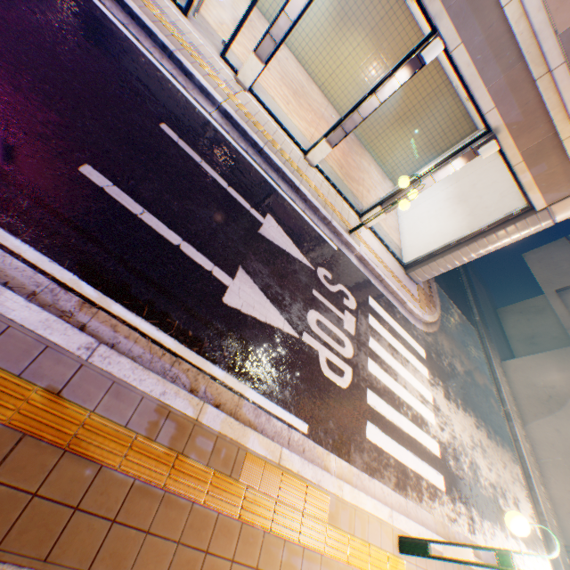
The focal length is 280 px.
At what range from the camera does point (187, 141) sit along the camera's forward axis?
5.80m

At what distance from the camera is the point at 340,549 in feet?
13.1

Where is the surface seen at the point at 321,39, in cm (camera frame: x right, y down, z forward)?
(161, -1094, 1270)

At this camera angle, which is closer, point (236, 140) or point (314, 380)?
point (314, 380)

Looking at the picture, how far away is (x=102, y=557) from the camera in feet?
7.90

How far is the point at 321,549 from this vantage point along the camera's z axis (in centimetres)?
380

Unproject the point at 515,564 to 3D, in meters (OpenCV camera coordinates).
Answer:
(3.05, 3.70, 3.78)

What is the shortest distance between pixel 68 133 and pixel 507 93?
9308 mm

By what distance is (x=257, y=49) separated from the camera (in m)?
7.46

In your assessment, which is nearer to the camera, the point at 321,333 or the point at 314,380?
the point at 314,380

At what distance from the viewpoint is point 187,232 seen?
4.80 meters

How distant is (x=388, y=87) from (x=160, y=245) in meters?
7.12

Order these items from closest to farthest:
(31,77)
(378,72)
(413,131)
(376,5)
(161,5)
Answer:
1. (31,77)
2. (161,5)
3. (376,5)
4. (378,72)
5. (413,131)

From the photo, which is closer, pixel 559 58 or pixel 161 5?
pixel 559 58

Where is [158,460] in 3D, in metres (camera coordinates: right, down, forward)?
(-1.32, 1.83, 2.96)

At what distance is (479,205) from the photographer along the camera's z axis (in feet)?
34.2

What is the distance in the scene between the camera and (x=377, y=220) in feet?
32.5

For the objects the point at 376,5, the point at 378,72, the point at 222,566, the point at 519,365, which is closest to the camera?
the point at 222,566

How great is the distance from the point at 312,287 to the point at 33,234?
4.95 meters

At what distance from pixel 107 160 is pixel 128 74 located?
244 centimetres

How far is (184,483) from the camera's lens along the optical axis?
3.04 meters

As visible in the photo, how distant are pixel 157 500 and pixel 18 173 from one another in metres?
4.01

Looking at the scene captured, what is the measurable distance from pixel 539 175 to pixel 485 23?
414 cm
